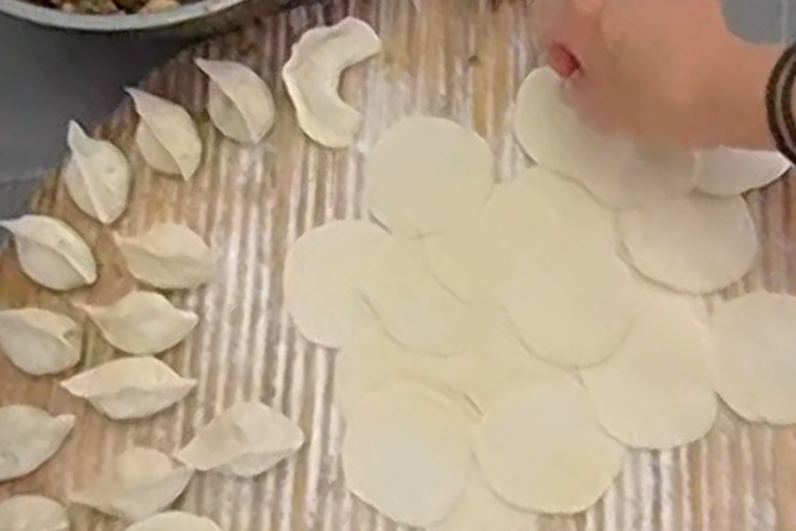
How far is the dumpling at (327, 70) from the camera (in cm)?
51.7
